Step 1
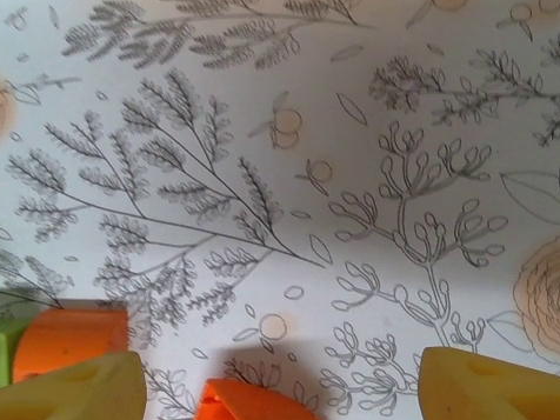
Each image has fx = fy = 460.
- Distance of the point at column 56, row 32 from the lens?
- about 167 millimetres
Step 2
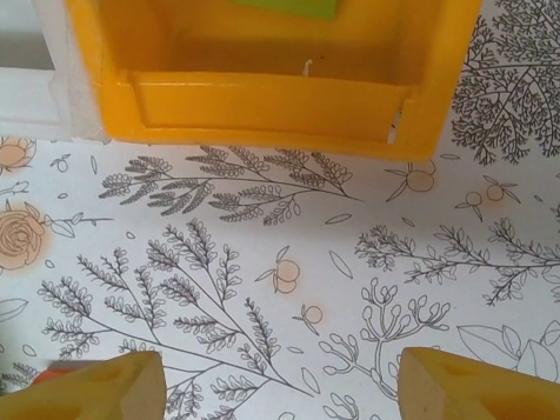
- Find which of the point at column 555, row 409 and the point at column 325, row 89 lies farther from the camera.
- the point at column 325, row 89
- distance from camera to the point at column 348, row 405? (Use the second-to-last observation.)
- about 153 millimetres
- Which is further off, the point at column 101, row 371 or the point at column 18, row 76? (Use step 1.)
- the point at column 18, row 76
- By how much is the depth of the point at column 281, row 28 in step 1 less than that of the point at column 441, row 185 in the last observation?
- 35 millimetres
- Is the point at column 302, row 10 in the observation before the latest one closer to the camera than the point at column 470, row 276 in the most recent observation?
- yes
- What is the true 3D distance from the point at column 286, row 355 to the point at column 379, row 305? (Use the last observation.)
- about 43 millimetres
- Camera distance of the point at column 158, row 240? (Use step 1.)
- about 162 millimetres
